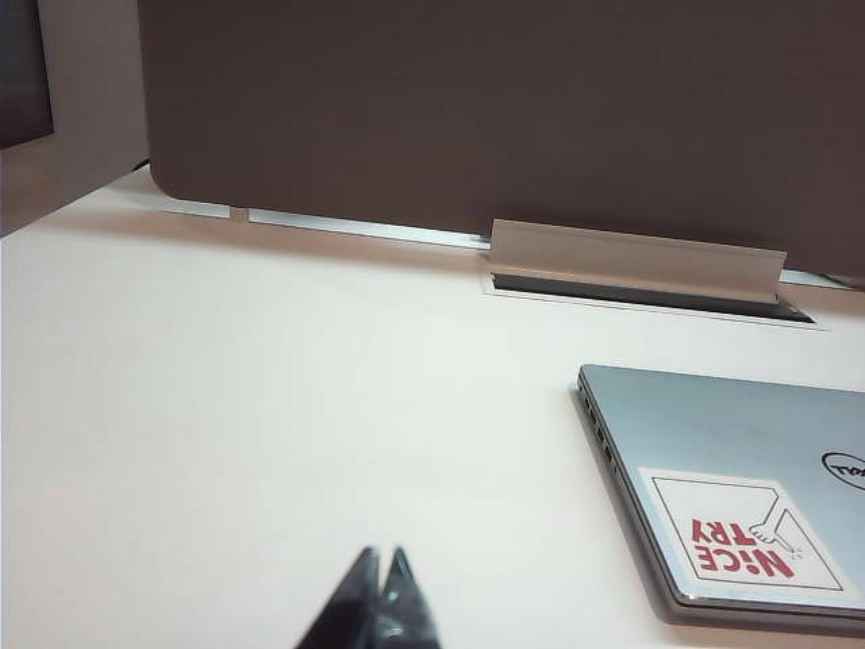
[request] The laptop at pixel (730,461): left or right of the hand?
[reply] right
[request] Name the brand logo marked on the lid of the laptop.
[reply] Dell
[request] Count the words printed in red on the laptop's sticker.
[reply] Two words
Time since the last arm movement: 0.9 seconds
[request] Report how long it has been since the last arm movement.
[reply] It has been 0.9 seconds since the last arm movement.
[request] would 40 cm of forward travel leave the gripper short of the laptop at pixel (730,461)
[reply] no
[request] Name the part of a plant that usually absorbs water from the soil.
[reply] The roots
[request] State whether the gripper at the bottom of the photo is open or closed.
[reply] Closed
